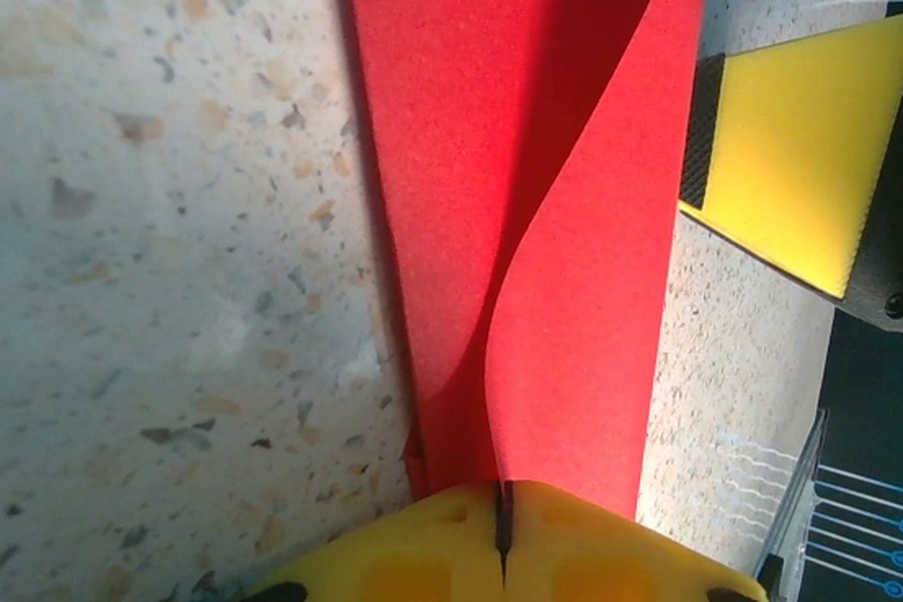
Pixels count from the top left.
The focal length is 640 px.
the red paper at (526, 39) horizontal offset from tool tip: right: 0.2 centimeters
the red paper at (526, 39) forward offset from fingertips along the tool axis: 2.0 centimeters
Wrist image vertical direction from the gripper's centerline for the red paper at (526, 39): up
